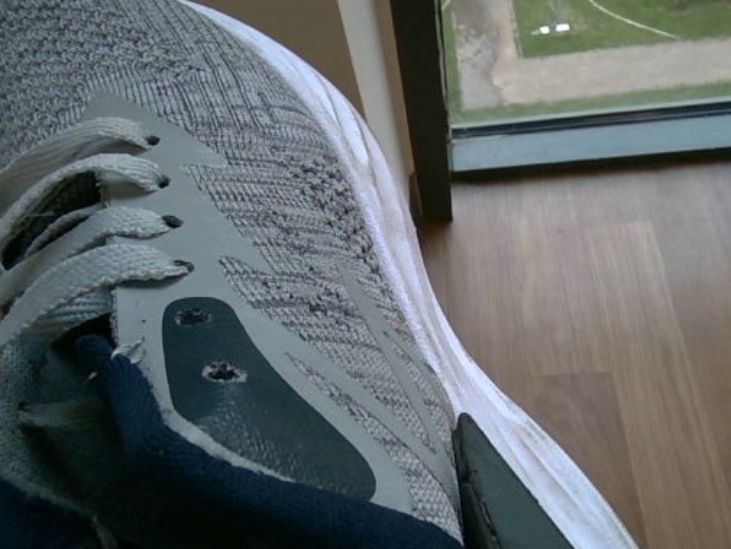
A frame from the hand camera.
Between point (174, 287) and point (611, 426), what's the distance? [centimeters] Answer: 69.9
Range to point (433, 546)? [centimeters] Answer: 6.1
What's the length of the vector from point (104, 525) to point (442, 154)? [centimeters] Answer: 69.3
